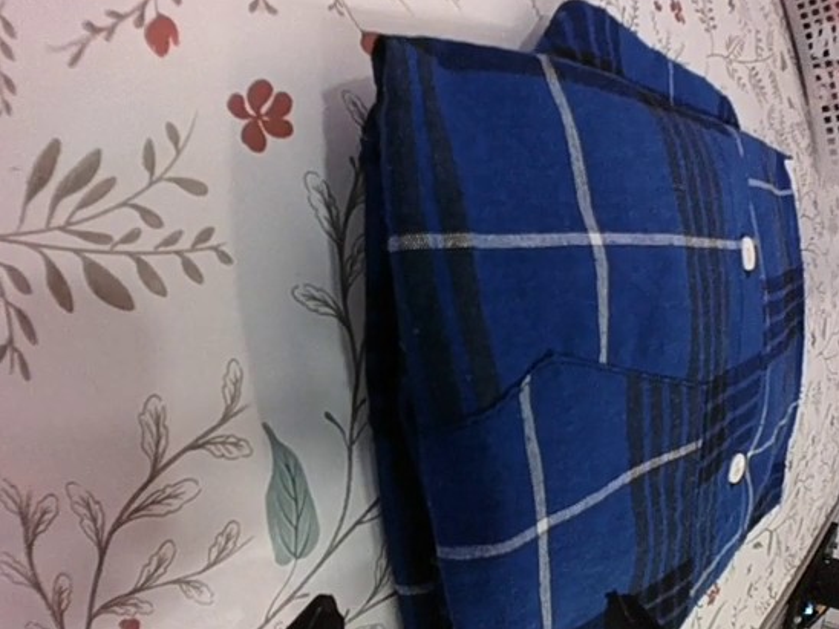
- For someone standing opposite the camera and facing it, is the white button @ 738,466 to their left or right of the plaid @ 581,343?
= left
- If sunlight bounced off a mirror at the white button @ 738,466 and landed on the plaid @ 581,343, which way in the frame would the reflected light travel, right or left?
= left
